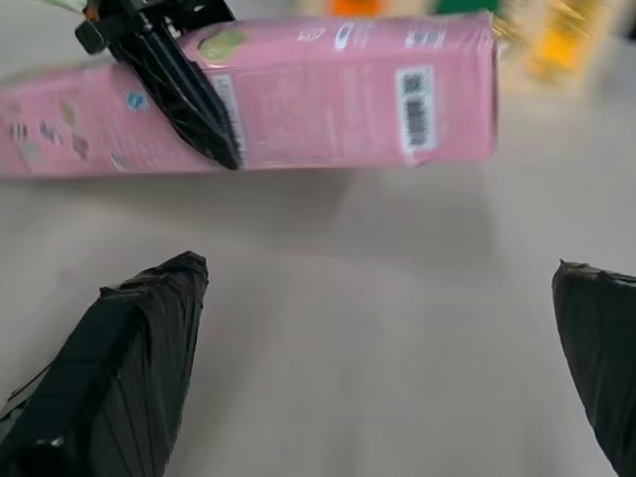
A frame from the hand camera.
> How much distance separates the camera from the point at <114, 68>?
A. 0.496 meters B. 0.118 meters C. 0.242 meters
C. 0.242 meters
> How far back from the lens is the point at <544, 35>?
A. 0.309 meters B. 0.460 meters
B. 0.460 meters
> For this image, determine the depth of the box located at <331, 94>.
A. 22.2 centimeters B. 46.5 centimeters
A. 22.2 centimeters
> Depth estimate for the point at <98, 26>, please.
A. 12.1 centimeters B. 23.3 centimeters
B. 23.3 centimeters
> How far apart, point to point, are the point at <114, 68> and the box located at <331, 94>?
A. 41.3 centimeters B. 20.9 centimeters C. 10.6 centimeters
C. 10.6 centimeters
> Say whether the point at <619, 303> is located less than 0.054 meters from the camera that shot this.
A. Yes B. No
B. No
